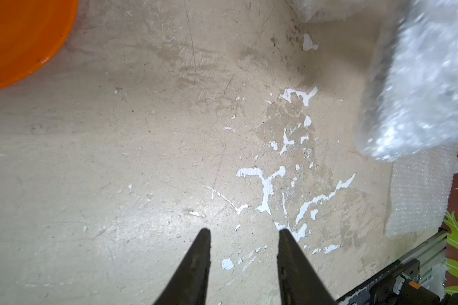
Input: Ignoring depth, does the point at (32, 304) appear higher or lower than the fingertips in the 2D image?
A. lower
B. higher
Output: A. lower
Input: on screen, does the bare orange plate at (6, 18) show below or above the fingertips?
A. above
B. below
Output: A. above
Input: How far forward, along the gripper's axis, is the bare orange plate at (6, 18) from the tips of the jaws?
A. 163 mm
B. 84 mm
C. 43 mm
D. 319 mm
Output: B. 84 mm
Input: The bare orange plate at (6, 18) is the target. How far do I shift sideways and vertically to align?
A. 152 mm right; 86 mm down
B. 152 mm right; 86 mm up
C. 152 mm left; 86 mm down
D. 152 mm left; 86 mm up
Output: D. 152 mm left; 86 mm up
